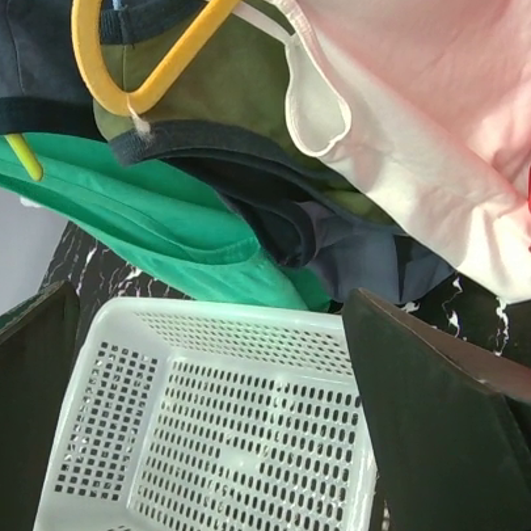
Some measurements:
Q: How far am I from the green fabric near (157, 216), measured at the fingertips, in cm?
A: Roughly 21.9 cm.
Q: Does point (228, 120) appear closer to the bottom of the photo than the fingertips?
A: No.
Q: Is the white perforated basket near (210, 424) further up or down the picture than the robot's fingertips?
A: Down.
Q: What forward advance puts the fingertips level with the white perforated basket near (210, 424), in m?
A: Approximately 0.116 m.
